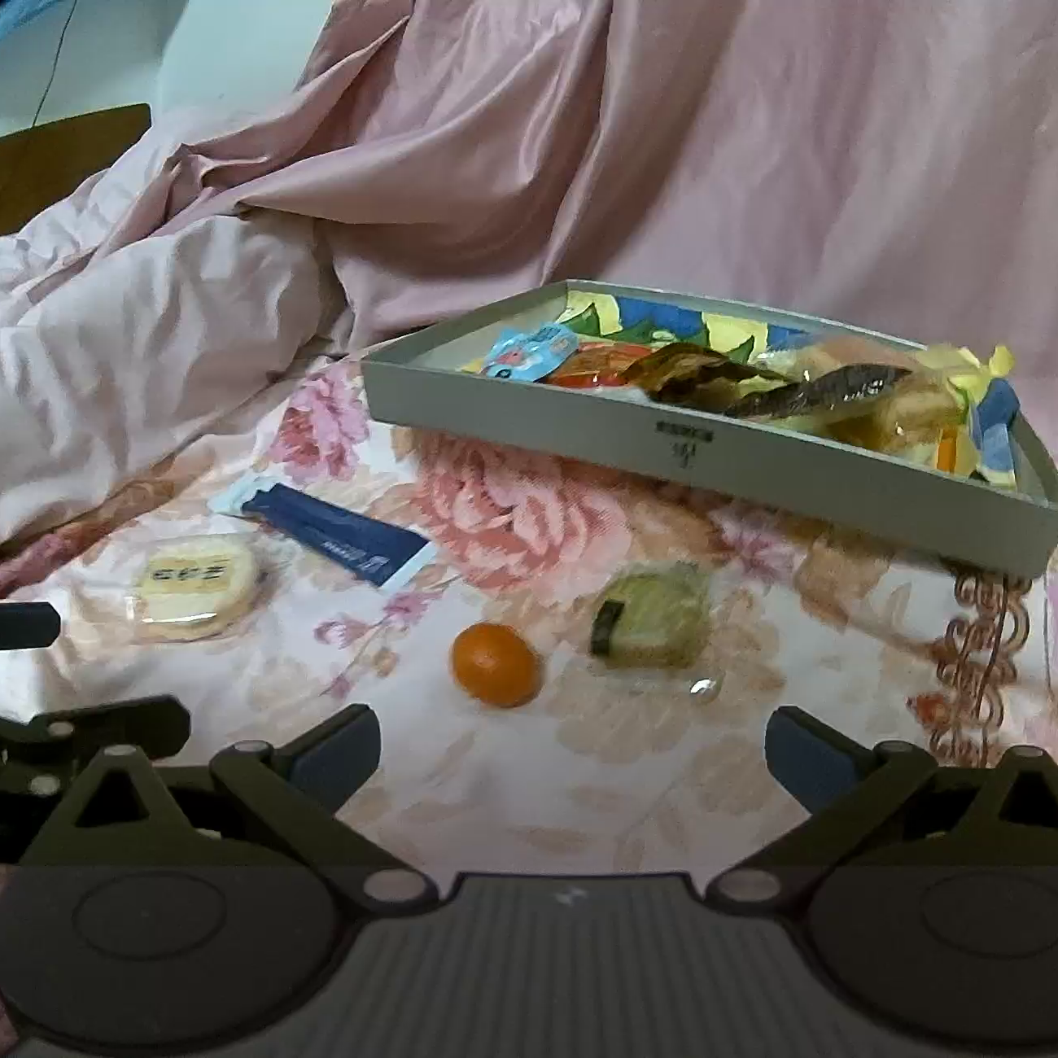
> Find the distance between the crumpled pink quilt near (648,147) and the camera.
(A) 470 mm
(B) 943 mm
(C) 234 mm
A
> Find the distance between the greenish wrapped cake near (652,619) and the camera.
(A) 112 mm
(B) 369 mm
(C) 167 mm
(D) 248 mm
D
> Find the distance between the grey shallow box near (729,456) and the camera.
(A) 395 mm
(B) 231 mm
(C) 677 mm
B
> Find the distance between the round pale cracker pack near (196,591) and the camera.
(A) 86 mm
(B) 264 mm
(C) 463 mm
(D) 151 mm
B
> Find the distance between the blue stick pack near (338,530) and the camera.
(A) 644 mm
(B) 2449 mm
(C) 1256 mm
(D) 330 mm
D
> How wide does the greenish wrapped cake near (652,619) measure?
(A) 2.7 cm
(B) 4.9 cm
B
